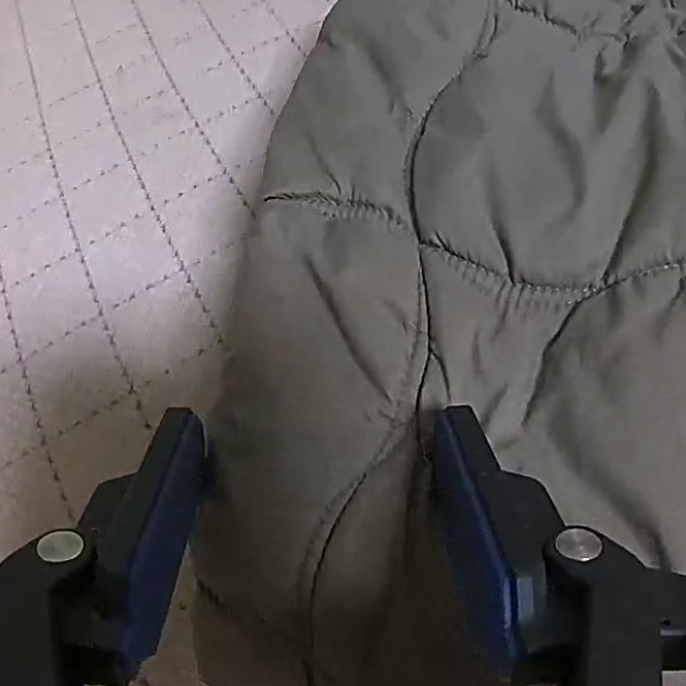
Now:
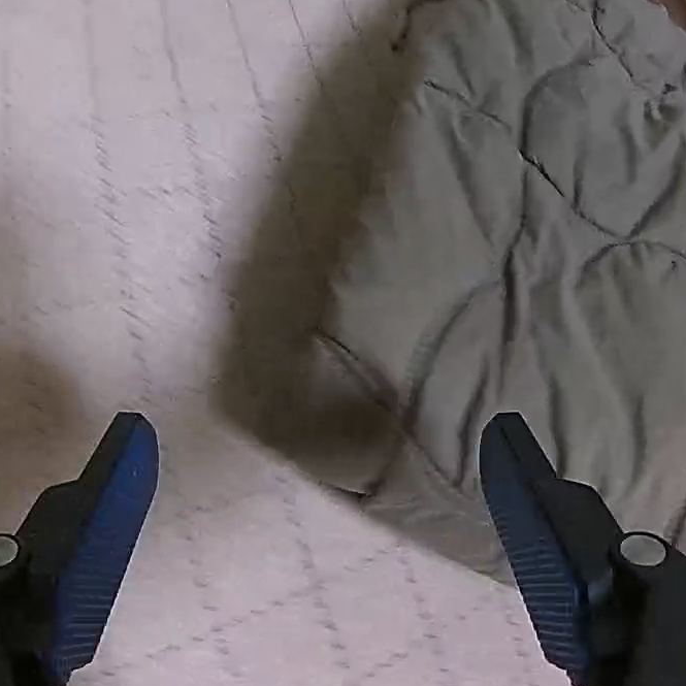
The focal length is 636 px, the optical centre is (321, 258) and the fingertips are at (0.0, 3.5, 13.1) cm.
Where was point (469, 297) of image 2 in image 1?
[357, 482]
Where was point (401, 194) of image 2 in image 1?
[247, 388]
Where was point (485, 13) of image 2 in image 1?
[338, 63]
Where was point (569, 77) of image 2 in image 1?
[457, 94]
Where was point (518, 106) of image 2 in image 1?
[401, 171]
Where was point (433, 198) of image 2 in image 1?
[290, 375]
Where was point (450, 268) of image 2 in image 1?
[326, 467]
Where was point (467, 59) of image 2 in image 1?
[322, 138]
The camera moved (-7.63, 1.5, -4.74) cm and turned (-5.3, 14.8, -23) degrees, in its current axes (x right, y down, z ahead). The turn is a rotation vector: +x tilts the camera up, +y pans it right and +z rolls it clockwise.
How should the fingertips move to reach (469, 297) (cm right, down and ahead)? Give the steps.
In image 1: (357, 482)
Lens distortion: small
Corrected for the turn = (357, 482) rotated by (5.3, -14.8, 23) degrees = (116, 389)
Parallax in x = 116 − 469 = -353 px
Pixels from centre = 116 − 321 = -205 px
Depth = (focal length × move right − pixels from centre × move ahead) / parallax = (636 × (-7.63) − (-205) × (-4.74)) / (-353) = (-4852.68 − 971.7) / (-353) = -5824.38 / (-353) = 16.5 cm
Right of the camera = (x − centre x) × depth / focal length = (469 − 321) × 16.5 / 636 = 3.8 cm
Down from the camera = (y − centre y) × depth / focal length = (297 − 258) × 16.5 / 636 = 1.0 cm
From the fingertips = (right, down, depth) − fingertips = (3.8, 1.0, 16.5) − (0.0, 3.5, 13.1) = (3.8, -2.5, 3.4) cm
Would the fingertips close on that exact spot? no
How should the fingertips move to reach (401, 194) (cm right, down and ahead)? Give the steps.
In image 1: (247, 388)
Lens distortion: small
Corrected for the turn = (247, 388) rotated by (5.3, -14.8, 23) degrees = (40, 261)
Parallax in x = 40 − 401 = -361 px
Pixels from centre = 40 − 321 = -281 px
Depth = (focal length × move right − pixels from centre × move ahead) / parallax = (636 × (-7.63) − (-281) × (-4.74)) / (-361) = (-4852.68 − 1331.94) / (-361) = -6184.62 / (-361) = 17.1 cm
Right of the camera = (x − centre x) × depth / focal length = (401 − 321) × 17.1 / 636 = 2.2 cm
Down from the camera = (y − centre y) × depth / focal length = (194 − 258) × 17.1 / 636 = -1.7 cm
From the fingertips = (right, down, depth) − fingertips = (2.2, -1.7, 17.1) − (0.0, 3.5, 13.1) = (2.2, -5.2, 4.0) cm
Would the fingertips close on that exact spot? no
